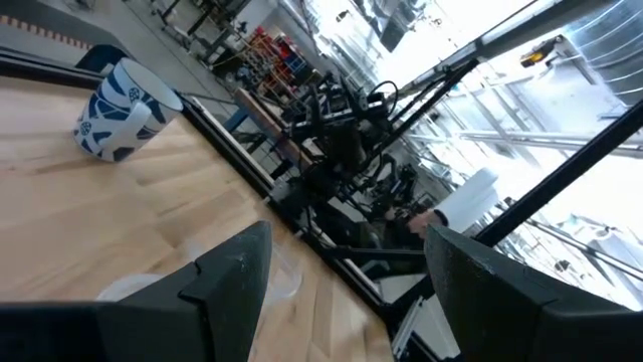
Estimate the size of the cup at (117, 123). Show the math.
Actual size ≈ 12.7 cm
Endpoints: (91, 154), (157, 77)
Size in the image = √((157 − 91)² + (154 − 77)²) = 101 px
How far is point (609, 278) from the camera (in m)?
3.65
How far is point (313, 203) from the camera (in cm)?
78.4
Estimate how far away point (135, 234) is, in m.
0.35
